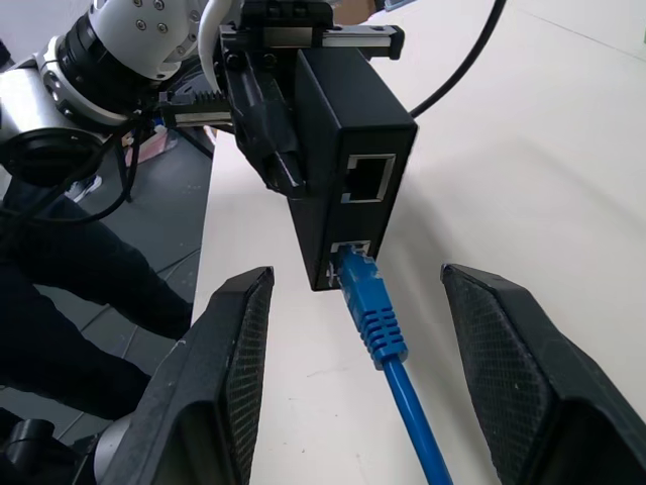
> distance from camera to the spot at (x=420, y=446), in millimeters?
~81 millimeters
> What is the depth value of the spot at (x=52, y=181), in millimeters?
~271 millimeters
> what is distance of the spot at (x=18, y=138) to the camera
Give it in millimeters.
~240 millimeters
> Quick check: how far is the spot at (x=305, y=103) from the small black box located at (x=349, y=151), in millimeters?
~28 millimeters
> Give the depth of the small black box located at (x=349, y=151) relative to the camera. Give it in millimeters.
~102 millimeters
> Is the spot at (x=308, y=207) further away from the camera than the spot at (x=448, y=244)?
no
